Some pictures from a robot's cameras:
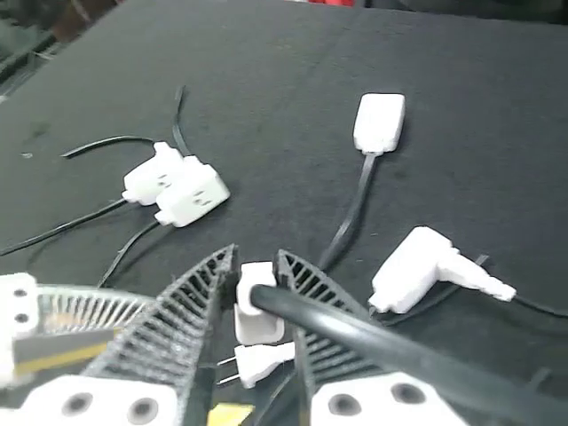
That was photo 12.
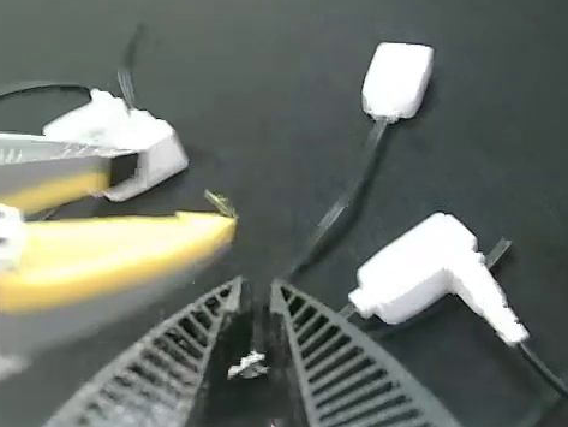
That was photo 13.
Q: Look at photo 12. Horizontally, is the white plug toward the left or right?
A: Right.
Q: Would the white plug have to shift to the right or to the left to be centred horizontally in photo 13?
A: Left.
